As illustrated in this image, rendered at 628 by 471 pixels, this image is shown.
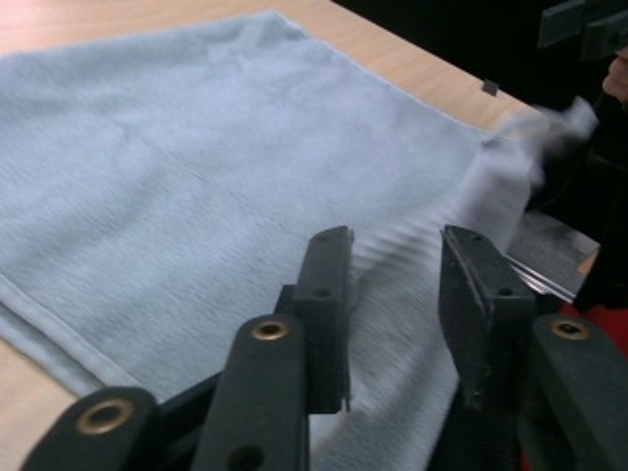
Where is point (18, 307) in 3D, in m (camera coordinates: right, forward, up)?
(-0.120, 0.186, -0.029)

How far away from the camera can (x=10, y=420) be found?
0.518ft

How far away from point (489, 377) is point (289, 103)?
12.85 inches

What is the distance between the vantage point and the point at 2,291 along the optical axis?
0.189m

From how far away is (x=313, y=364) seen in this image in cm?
7.5

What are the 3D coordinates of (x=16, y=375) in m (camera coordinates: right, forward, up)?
(-0.110, 0.169, -0.052)

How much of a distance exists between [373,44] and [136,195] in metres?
0.403

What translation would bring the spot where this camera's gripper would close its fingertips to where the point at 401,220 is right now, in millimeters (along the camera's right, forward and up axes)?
(38, 170, 17)

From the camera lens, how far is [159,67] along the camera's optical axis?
35.1 cm

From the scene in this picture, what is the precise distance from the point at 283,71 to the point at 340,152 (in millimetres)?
124

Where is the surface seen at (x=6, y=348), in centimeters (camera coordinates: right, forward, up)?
(-11.7, 17.5, -4.3)

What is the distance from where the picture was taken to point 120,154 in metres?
0.268

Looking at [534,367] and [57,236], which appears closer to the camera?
[534,367]

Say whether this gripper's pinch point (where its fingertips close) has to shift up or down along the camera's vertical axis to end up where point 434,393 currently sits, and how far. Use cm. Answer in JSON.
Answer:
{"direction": "down", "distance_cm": 6.9}

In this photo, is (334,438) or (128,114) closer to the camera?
(334,438)

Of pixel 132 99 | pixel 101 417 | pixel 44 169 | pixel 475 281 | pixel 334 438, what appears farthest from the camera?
pixel 132 99

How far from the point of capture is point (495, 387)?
7.4 centimetres

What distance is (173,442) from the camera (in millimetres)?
64

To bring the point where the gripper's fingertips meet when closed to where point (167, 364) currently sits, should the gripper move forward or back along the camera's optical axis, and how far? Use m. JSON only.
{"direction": "forward", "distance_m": 0.072}

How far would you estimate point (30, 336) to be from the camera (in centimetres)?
17.9

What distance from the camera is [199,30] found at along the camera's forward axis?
41.1 cm

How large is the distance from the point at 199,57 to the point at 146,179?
0.565 feet

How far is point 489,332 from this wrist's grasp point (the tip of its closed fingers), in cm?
4.3

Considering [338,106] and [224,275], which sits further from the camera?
[338,106]

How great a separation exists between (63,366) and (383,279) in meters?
0.152

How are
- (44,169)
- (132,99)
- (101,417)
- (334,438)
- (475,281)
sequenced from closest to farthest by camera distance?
(101,417)
(475,281)
(334,438)
(44,169)
(132,99)

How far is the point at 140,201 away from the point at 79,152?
2.02 inches
